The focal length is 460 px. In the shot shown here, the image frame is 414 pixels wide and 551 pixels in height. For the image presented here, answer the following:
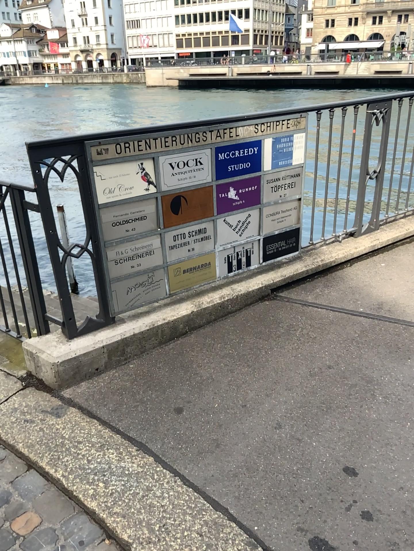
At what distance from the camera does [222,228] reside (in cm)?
271

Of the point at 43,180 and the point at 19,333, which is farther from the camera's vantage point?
the point at 19,333

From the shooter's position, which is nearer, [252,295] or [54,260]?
[54,260]

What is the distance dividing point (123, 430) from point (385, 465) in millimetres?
1102

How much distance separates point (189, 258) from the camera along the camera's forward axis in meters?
2.65

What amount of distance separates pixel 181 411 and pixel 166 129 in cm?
138

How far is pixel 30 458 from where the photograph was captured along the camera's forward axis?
198 centimetres

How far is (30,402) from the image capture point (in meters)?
2.30

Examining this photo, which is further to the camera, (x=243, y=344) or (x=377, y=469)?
(x=243, y=344)

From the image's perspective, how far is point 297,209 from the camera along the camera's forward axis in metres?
3.03

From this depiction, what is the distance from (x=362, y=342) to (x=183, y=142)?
4.71ft

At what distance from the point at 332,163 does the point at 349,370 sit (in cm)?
149

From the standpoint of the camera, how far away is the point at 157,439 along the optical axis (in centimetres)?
199

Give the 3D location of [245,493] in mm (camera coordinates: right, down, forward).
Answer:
(148, 832, 1712)

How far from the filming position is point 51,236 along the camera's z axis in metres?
2.15

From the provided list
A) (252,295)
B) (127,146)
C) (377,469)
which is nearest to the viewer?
(377,469)

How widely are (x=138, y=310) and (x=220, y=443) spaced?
91 cm

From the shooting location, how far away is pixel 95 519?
1697 mm

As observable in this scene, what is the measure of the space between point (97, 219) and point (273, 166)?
1.14 metres

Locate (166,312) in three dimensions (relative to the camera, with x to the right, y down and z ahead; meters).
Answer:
(-0.23, 0.25, 2.67)

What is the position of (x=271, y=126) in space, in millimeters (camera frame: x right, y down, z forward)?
(381, -830, 2680)

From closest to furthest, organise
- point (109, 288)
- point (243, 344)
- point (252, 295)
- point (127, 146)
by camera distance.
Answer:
point (127, 146), point (109, 288), point (243, 344), point (252, 295)

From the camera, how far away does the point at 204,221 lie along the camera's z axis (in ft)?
8.63
